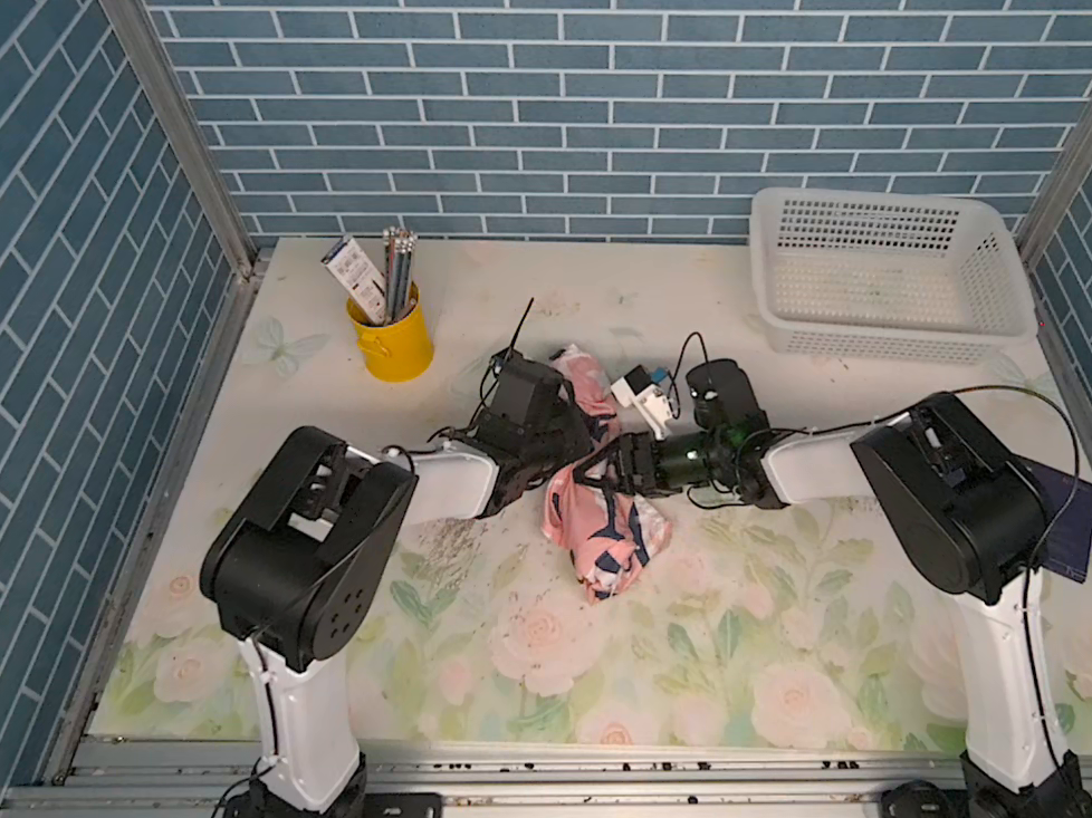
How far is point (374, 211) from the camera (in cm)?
121.2
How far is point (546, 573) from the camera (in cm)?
91.8
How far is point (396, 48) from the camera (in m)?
1.006
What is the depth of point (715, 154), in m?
1.128
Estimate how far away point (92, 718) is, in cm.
82.9
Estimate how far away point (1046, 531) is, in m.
0.577
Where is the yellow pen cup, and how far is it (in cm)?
(398, 349), 102.3 cm
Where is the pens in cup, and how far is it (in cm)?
(398, 247), 100.1 cm
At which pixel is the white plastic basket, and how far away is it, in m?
(858, 276), 1.214 m
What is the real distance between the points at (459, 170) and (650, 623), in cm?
64.9
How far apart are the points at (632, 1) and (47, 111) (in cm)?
63.3
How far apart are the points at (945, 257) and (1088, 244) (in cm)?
18.3
